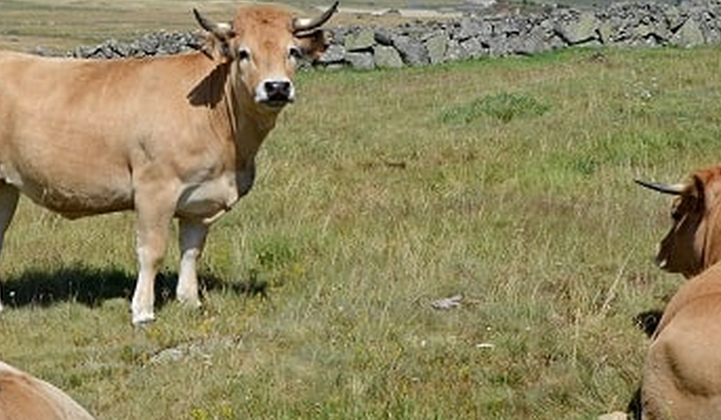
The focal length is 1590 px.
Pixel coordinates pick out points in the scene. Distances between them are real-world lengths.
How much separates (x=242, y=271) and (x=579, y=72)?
54.0 ft

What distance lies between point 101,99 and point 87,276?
6.87 ft

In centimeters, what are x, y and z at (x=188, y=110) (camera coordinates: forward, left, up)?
(1245, 135, 78)

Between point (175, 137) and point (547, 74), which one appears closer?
point (175, 137)

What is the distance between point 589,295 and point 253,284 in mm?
3063

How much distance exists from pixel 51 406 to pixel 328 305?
4757 millimetres

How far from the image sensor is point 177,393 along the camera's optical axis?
33.0 ft

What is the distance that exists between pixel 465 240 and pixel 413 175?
4191 mm

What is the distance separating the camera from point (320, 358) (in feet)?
35.2

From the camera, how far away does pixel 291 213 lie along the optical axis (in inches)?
635

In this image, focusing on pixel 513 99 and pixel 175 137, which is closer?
pixel 175 137

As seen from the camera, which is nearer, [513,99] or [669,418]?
[669,418]

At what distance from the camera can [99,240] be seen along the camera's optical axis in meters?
15.3

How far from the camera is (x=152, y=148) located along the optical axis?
12390 millimetres

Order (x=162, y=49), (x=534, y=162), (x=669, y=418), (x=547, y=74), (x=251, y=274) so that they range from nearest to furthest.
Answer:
(x=669, y=418) < (x=251, y=274) < (x=534, y=162) < (x=547, y=74) < (x=162, y=49)

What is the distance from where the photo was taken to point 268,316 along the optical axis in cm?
1224

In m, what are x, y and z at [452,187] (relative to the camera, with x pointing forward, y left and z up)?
(17.47, -0.99, 0.24)

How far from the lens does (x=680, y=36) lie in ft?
130

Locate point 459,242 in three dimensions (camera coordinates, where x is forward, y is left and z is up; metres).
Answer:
(14.14, -0.86, -0.29)

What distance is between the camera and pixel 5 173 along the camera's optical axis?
1279 cm

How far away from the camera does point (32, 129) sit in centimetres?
1258

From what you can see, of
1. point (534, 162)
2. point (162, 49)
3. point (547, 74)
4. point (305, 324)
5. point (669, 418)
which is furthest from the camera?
point (162, 49)

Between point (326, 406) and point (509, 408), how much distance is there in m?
1.11
